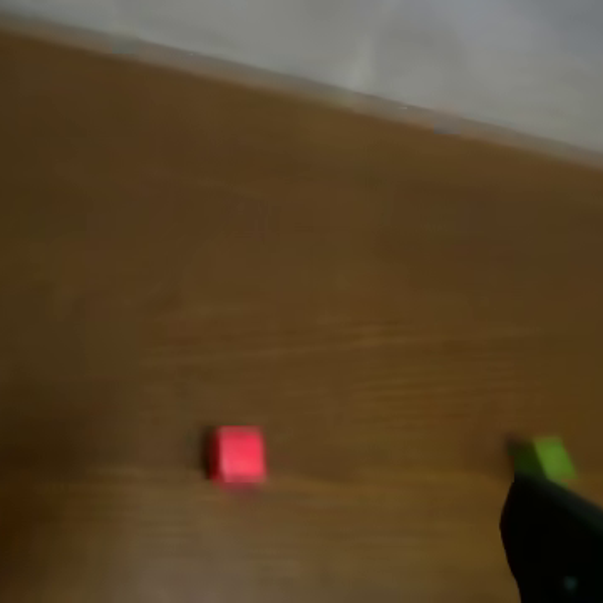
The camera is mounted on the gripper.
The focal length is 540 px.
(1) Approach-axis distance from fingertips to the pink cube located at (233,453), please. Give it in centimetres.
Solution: 16.6 centimetres.
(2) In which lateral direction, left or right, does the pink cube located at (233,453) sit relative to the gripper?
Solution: Left.
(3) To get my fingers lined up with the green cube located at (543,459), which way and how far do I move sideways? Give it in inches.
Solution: 7.9 inches right.
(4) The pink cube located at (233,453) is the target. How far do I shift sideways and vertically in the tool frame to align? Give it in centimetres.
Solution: 1.1 centimetres left, 13.9 centimetres down.
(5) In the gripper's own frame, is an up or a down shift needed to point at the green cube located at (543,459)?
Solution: Down.
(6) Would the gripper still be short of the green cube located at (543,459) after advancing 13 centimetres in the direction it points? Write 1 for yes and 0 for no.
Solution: 1
